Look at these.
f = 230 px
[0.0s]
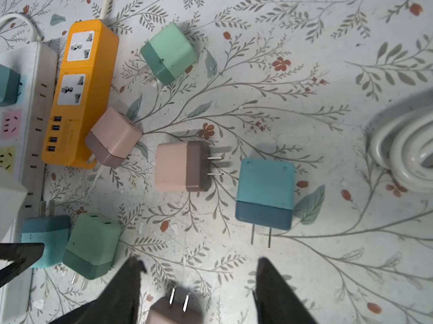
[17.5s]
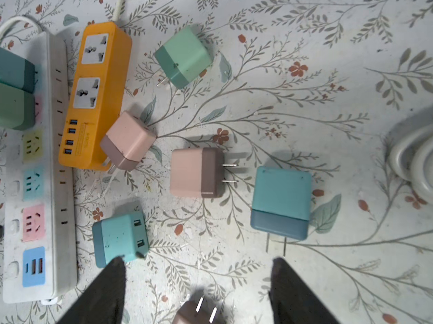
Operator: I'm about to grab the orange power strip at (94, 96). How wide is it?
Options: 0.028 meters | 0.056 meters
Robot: 0.056 meters
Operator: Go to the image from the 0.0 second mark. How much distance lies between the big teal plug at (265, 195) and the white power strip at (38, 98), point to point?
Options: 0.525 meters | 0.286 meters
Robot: 0.286 meters
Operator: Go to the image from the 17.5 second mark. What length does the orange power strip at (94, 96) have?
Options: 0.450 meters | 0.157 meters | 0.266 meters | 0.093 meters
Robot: 0.157 meters
